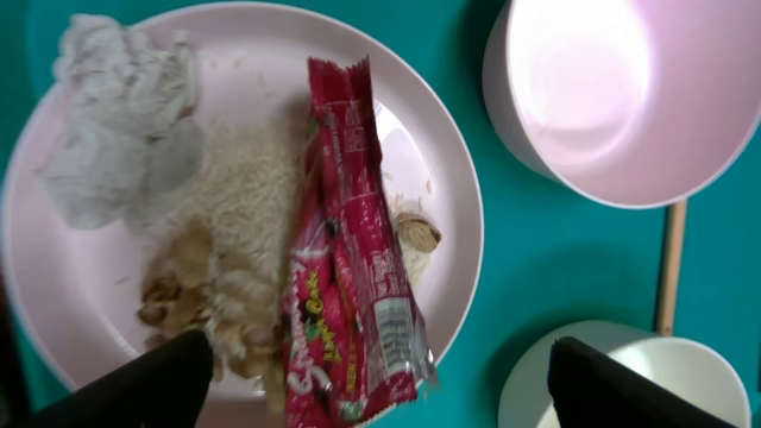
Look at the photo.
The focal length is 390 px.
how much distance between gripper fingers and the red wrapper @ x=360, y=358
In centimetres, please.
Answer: Estimated at 6.4cm.
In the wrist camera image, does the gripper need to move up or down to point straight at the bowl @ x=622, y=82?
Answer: Up, in its own frame.
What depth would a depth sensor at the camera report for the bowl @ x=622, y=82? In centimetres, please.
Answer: It's about 19.4cm away.
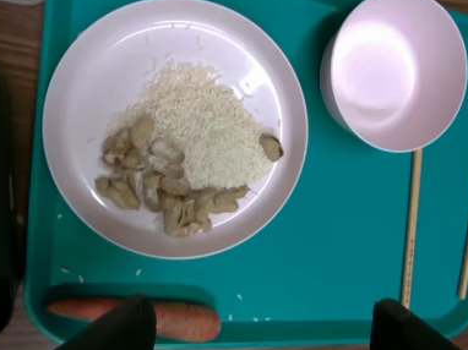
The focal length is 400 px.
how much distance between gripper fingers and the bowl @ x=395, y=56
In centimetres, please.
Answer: Estimated at 30.0cm.
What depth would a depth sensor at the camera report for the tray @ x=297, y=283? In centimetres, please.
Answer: It's about 34.9cm away.
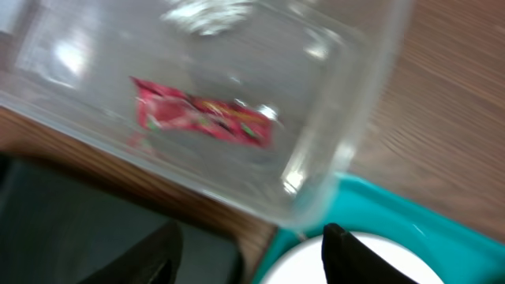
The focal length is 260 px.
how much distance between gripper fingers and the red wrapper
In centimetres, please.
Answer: Estimated at 18.6cm.
